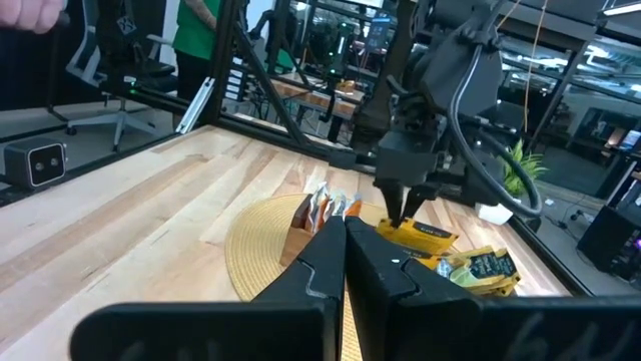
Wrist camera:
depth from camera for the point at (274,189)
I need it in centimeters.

55.0 centimeters

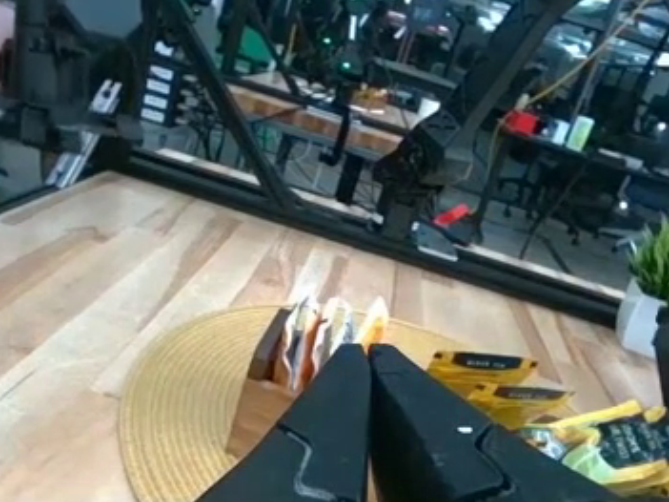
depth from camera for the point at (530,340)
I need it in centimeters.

64.5 centimeters

